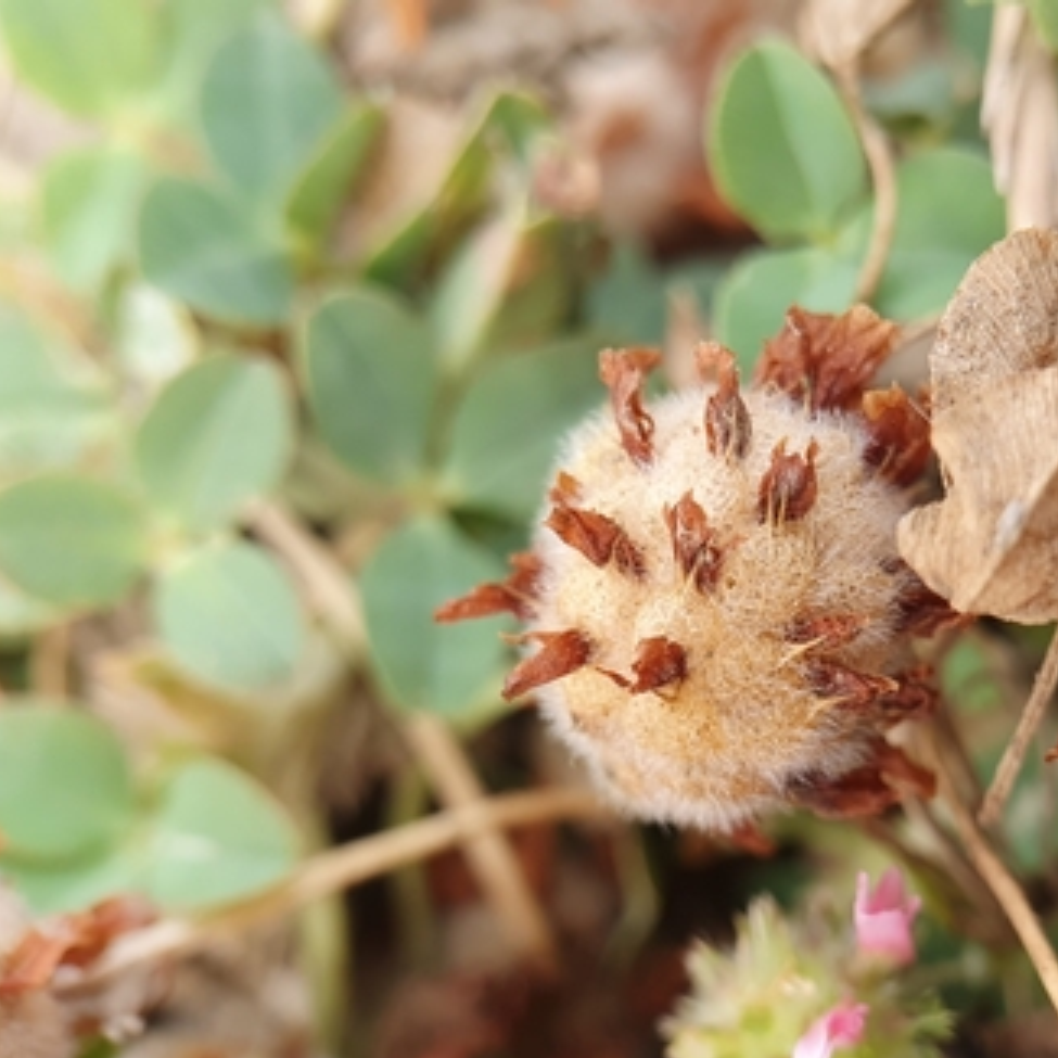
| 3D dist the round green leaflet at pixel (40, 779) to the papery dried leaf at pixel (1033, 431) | 4 cm |
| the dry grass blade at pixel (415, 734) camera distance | 8 cm |
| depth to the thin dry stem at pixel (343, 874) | 8 cm |
